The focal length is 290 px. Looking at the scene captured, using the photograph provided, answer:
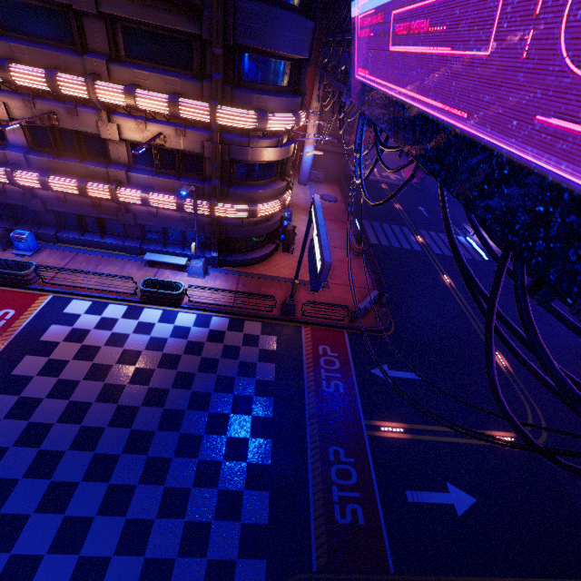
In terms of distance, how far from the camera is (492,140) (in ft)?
11.8

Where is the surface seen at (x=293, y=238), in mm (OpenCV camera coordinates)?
(233, -3835, 21344)

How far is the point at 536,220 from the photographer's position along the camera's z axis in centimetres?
303

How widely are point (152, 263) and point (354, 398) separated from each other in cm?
1439

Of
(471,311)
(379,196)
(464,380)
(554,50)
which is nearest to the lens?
(554,50)

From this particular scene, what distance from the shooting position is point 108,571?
27.3 ft

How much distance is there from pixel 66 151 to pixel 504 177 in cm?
1991

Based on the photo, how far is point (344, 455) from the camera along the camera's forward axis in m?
11.9

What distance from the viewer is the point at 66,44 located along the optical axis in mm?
12672

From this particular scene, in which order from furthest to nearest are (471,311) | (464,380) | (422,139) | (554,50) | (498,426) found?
(471,311), (464,380), (498,426), (422,139), (554,50)

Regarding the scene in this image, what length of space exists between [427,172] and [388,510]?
11.6 metres

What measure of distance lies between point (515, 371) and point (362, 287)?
10.3m

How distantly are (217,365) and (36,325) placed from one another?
8.85 meters

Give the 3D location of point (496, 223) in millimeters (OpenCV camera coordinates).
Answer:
(2611, -847, 3689)

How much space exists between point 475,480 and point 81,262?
23.0 m

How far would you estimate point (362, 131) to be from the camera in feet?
36.8

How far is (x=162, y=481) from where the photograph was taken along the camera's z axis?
1016cm

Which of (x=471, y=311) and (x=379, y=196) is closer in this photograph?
(x=471, y=311)

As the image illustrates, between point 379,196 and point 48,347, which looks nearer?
point 48,347

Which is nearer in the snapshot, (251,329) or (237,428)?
(237,428)

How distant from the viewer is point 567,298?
9.03 ft

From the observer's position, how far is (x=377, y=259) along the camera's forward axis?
80.3 feet

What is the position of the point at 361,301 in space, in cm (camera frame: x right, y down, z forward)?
(477, 76, 1944)
